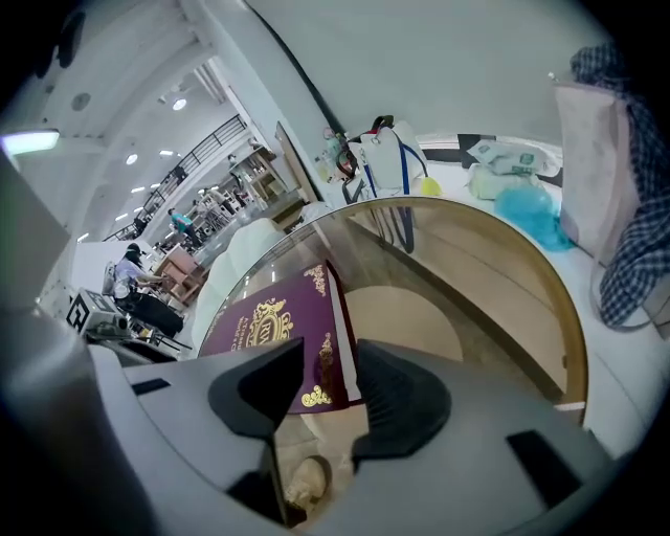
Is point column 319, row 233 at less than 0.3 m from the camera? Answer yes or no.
no
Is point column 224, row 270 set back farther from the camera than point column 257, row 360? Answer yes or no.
yes
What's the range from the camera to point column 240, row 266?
0.846 m
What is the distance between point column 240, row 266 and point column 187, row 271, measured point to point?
1.989 m
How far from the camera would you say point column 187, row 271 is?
1.930 m
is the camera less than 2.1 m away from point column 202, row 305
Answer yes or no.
yes
